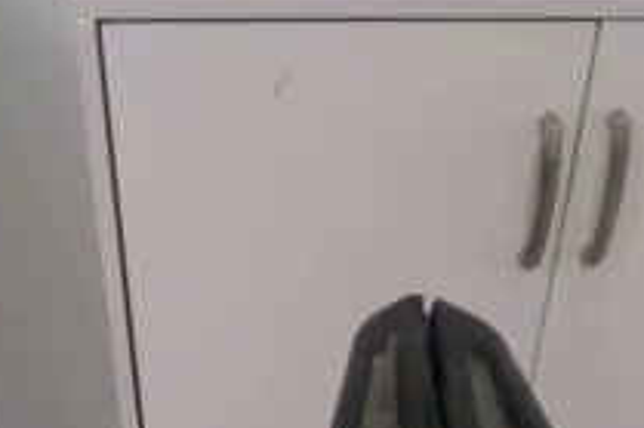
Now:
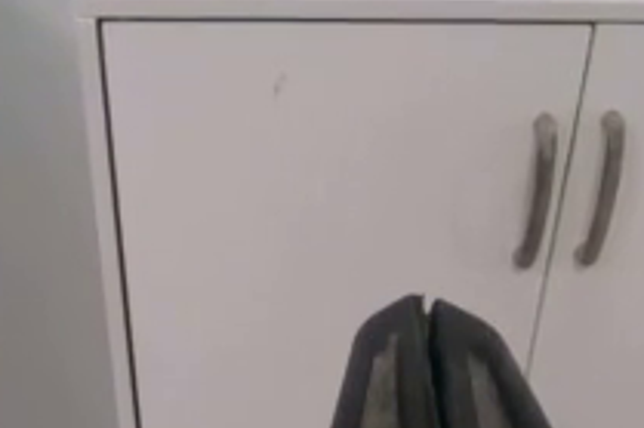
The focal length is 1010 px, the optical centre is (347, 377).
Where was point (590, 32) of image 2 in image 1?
[595, 29]
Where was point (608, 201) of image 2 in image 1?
[614, 201]
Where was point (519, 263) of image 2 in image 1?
[524, 264]
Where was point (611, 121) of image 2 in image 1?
[617, 120]
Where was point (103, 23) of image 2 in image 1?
[102, 24]
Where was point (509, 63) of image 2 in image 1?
[513, 62]
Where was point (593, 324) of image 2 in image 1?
[598, 324]
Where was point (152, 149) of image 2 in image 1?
[153, 152]
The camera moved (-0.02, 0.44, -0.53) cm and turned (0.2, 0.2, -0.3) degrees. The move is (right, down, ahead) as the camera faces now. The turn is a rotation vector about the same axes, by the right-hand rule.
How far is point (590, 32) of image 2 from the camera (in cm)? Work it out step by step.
Same point in image 1: (595, 29)
Lens distortion: small
Corrected for the turn = (595, 29) rotated by (-0.2, -0.2, 0.3) degrees = (593, 35)
Parallax in x = 593 - 590 = 3 px, too small to triangulate
Estimated depth ~ 56.0 cm
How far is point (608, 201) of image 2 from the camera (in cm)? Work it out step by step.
Same point in image 1: (614, 201)
Lens distortion: small
Corrected for the turn = (614, 201) rotated by (-0.2, -0.2, 0.3) degrees = (611, 206)
Parallax in y = 206 - 201 = 5 px, too small to triangulate
Estimated depth ~ 64.4 cm
